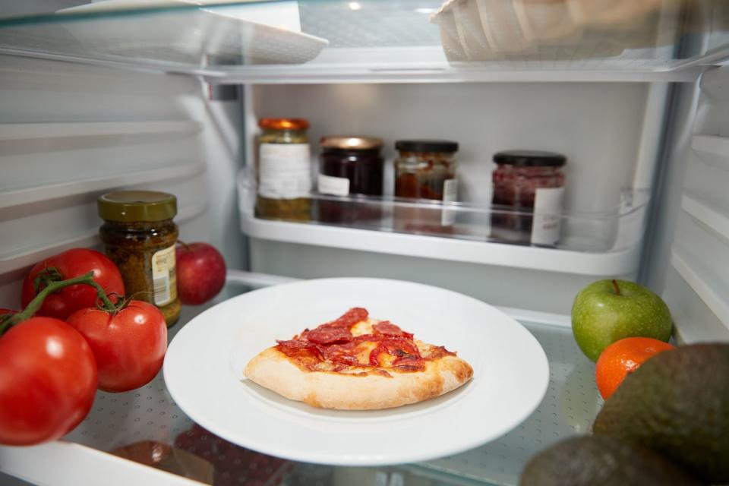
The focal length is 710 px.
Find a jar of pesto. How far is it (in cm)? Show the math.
Position in the image: (143, 245)
Opposite edges: (126, 190), (168, 326)
Size in the image = √((168 − 126)² + (326 − 190)²) = 142 px
Physical size ≈ 11.5 cm
Depth = focal length × physical size ÷ size in the image = 710 × 11.5 ÷ 142 = 57.5 cm
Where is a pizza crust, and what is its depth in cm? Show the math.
Position in the image: (353, 385)
Opposite edges: (246, 376), (467, 380)
Size in the image = √((467 − 246)² + (380 − 376)²) = 221 px
Physical size ≈ 14.4 cm
Depth = focal length × physical size ÷ size in the image = 710 × 14.4 ÷ 221 = 46.3 cm
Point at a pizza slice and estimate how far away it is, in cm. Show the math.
Position in the image: (358, 367)
Opposite edges: (248, 364), (471, 369)
Size in the image = √((471 − 248)² + (369 − 364)²) = 223 px
Physical size ≈ 15.3 cm
Depth = focal length × physical size ÷ size in the image = 710 × 15.3 ÷ 223 = 48.7 cm
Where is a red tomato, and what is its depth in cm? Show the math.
Position in the image: (74, 292)
Opposite edges: (21, 299), (118, 269)
Size in the image = √((118 − 21)² + (299 − 269)²) = 102 px
Physical size ≈ 7.6 cm
Depth = focal length × physical size ÷ size in the image = 710 × 7.6 ÷ 102 = 52.9 cm
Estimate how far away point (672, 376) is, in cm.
36.5
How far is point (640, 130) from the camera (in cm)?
64.5
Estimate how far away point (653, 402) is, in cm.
36.7
